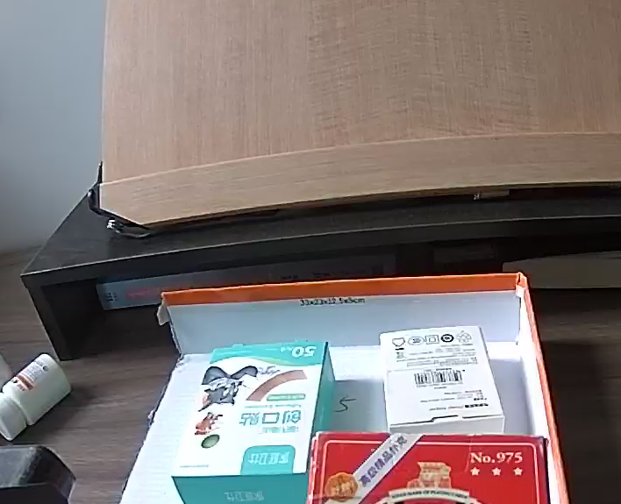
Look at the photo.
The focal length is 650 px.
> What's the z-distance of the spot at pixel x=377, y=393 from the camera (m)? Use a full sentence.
The spot at pixel x=377, y=393 appears at a camera distance of 0.362 metres.
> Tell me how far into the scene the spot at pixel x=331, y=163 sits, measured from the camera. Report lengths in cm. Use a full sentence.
The range from the camera to the spot at pixel x=331, y=163 is 40.8 centimetres.
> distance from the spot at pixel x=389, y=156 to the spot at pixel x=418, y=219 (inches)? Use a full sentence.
Measured point to point, the spot at pixel x=389, y=156 and the spot at pixel x=418, y=219 are 1.8 inches apart.
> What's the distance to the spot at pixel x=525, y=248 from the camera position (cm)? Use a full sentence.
The distance from the camera to the spot at pixel x=525, y=248 is 40.5 centimetres.
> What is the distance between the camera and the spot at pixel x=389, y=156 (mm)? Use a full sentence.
Relative to the camera, the spot at pixel x=389, y=156 sits at a depth of 402 millimetres.
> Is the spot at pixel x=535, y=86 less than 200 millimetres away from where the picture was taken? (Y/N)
N.
